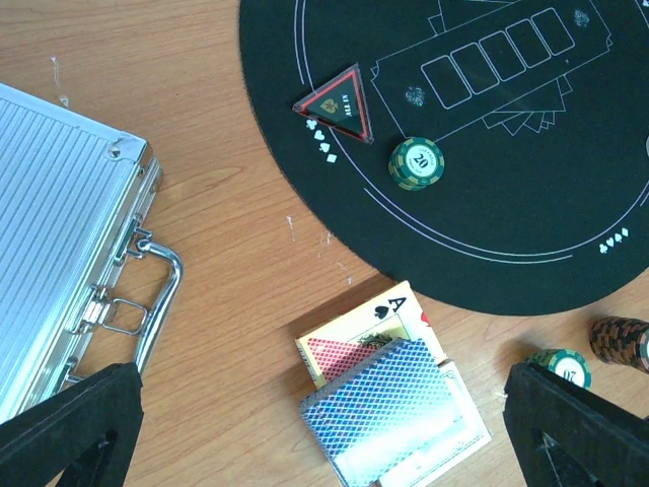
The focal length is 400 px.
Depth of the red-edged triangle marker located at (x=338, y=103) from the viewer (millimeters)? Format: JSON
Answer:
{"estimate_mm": 323}
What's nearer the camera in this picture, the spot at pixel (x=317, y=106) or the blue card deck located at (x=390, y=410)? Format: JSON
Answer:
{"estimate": "blue card deck located at (x=390, y=410)"}
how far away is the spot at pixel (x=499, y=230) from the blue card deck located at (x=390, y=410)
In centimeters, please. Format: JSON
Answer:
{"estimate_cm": 18.1}
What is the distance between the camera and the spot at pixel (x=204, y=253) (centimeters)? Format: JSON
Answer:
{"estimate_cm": 28.6}
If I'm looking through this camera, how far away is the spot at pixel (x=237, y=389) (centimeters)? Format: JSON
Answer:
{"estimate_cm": 27.5}
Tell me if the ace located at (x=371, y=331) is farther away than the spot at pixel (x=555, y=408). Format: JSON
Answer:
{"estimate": true}
